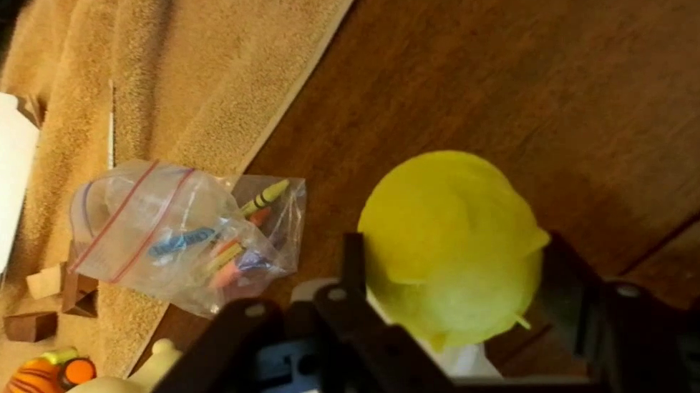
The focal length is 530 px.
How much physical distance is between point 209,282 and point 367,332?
0.705 feet

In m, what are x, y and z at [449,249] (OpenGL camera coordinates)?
(0.026, -0.014, -0.139)

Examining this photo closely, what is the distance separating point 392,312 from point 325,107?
0.167m

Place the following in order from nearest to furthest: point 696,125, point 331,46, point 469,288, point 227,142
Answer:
point 469,288 → point 696,125 → point 331,46 → point 227,142

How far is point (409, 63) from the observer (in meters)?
0.255

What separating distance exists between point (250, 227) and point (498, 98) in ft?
0.476

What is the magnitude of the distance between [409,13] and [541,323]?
15.5 cm

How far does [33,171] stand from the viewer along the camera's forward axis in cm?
45.0

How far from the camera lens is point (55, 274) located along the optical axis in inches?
17.52

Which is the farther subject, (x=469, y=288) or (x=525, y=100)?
(x=525, y=100)

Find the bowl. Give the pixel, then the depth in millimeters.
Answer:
(443,218), 142 millimeters

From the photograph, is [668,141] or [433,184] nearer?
[433,184]

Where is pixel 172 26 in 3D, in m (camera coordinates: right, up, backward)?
(-0.117, 0.113, -0.348)

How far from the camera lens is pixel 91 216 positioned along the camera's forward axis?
0.279 meters

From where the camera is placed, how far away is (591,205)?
201 mm

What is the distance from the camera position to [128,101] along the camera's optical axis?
0.359m

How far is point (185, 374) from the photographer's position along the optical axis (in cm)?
9.6

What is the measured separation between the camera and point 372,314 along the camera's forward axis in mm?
112
